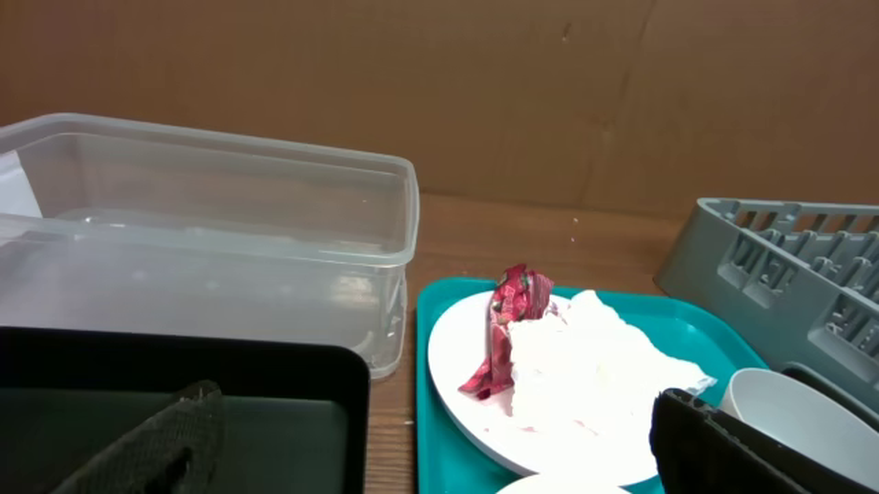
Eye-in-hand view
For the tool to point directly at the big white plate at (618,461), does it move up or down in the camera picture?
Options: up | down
down
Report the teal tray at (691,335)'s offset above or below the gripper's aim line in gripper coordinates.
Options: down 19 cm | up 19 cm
down 19 cm
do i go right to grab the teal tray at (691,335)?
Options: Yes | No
Yes
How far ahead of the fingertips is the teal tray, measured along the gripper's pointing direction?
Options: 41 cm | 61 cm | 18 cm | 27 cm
27 cm
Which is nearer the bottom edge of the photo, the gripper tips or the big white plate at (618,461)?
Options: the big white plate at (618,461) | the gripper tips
the big white plate at (618,461)
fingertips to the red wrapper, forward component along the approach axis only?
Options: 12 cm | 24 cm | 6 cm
24 cm
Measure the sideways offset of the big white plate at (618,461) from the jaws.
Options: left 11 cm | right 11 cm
right 11 cm
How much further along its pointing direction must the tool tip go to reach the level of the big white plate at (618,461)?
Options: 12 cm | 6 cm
12 cm
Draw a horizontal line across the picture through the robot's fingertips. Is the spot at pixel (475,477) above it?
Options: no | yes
no
